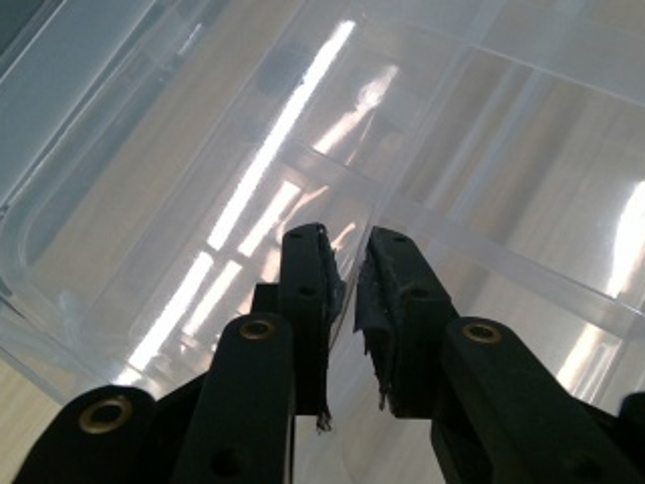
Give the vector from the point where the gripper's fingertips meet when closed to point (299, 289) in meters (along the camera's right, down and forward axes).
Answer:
(-0.010, 0.002, -0.029)

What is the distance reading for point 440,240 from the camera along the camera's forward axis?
272mm

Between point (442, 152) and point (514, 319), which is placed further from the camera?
point (442, 152)

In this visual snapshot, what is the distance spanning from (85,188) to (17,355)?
0.125 m

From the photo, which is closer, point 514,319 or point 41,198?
point 514,319

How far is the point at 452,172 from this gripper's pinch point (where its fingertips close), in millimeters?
194

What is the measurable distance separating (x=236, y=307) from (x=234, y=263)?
29 millimetres

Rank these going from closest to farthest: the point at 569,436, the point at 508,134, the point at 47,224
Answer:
the point at 569,436, the point at 508,134, the point at 47,224

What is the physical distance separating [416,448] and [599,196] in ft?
0.602

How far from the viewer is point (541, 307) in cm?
25.3

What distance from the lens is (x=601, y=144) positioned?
0.276 metres

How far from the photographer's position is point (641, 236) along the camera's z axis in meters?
0.256

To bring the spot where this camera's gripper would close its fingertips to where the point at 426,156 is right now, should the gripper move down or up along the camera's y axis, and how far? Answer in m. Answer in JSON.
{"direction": "up", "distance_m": 0.064}

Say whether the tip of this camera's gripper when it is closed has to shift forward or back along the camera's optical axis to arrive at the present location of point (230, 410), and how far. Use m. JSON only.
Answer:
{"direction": "back", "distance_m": 0.058}

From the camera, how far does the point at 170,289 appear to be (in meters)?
0.287

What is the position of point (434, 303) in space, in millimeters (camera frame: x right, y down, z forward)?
(20, 11, 80)

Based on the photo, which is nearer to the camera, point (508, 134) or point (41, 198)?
point (508, 134)

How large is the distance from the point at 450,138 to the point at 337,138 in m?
0.075

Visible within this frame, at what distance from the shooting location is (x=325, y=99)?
1.017ft

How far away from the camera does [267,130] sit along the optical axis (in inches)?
12.18

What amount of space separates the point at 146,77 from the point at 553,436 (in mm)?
360

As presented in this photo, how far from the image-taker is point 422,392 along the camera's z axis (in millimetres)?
83

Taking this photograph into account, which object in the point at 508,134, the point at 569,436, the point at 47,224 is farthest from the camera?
the point at 47,224

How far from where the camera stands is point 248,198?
297 mm

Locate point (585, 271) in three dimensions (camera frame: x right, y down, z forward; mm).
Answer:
(151, 17, 256)

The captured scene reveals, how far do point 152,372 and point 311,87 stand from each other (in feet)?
0.726

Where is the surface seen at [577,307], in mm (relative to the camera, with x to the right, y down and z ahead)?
(144, 37, 251)
